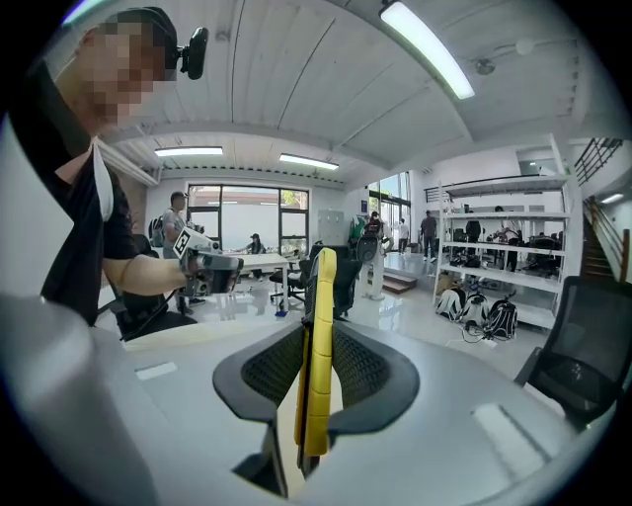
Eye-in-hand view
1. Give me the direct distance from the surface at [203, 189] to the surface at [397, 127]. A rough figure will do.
461 centimeters
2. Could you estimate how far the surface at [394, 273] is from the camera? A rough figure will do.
330 centimeters
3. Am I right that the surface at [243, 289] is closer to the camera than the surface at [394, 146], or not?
nope
